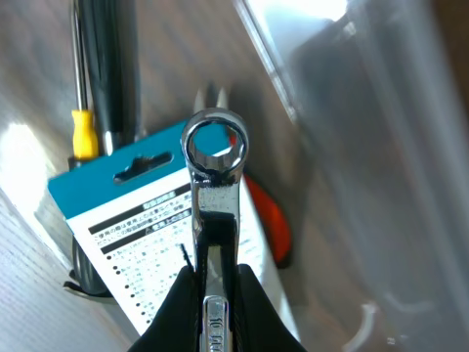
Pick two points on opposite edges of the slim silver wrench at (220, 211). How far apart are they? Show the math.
True size ≈ 5.7 cm
Edge pixels: (211, 107), (232, 329)
Size in the image = √((232 - 211)² + (329 - 107)²) = 223 px
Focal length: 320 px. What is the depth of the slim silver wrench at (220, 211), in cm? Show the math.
Depth = focal length · true size / size in the image = 320 · 5.7 / 223 = 8.2 cm
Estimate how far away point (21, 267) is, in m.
0.19
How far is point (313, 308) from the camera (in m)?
0.21
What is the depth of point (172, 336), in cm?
6.1
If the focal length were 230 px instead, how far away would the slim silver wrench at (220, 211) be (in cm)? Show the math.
Depth = focal length · true size / size in the image = 230 · 5.7 / 223 = 5.9 cm
